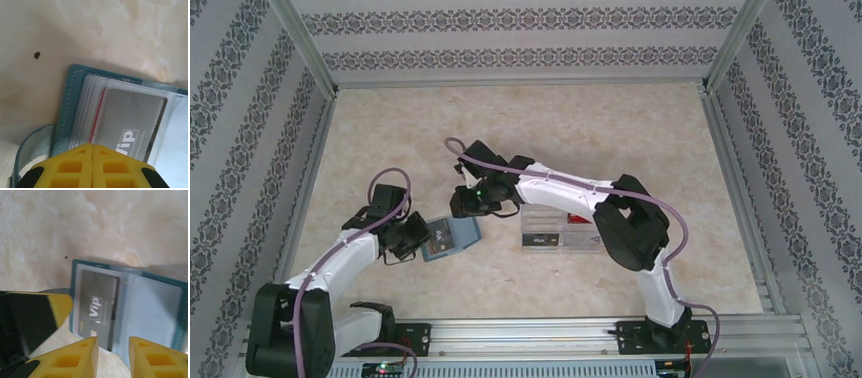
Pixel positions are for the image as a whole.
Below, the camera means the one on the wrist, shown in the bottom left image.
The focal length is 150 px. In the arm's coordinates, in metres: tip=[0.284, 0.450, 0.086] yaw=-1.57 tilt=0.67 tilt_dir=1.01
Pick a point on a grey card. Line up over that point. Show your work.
Grey card: pixel (96, 303)
Spot straight below the gripper: (151, 316)
Offset right in the picture ~ -0.064 m
Offset up in the picture ~ 0.005 m
Picture right, in the arm's axes = (cos(yaw), sin(yaw)) = (cos(-1.57), sin(-1.57)) = (0.001, -1.000)
Picture up, in the arm's axes = (-sin(yaw), cos(yaw)) = (1.000, 0.001)
Move = offset right * picture right + offset up * picture up = -0.064 * (0.001, -1.000) + 0.005 * (1.000, 0.001) = (0.005, 0.064) m
Target = tip + move = (0.284, 0.450) + (0.005, 0.064) = (0.289, 0.514) m
Distance to move = sqrt(0.005**2 + 0.064**2) = 0.064 m
Lined up before the move (within 0.02 m)? 0.064 >= 0.02, so no
